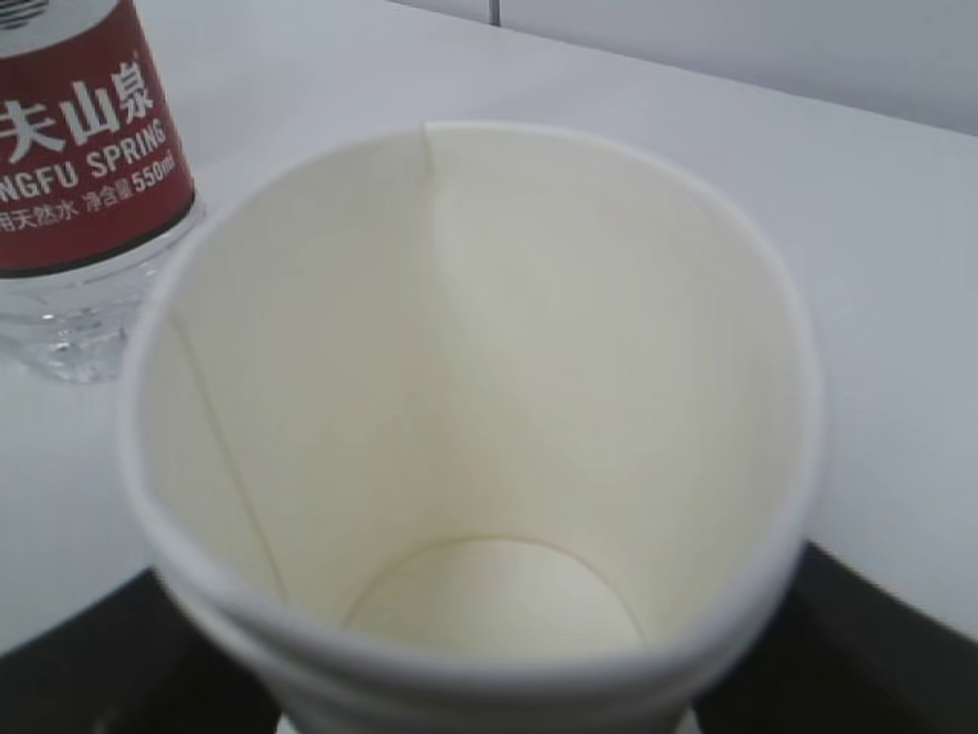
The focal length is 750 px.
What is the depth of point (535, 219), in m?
0.095
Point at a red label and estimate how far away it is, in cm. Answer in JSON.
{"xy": [97, 182], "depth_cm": 17.4}
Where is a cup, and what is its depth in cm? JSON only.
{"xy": [596, 328], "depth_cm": 10.0}
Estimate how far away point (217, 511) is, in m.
0.081
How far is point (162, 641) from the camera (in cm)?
7.1
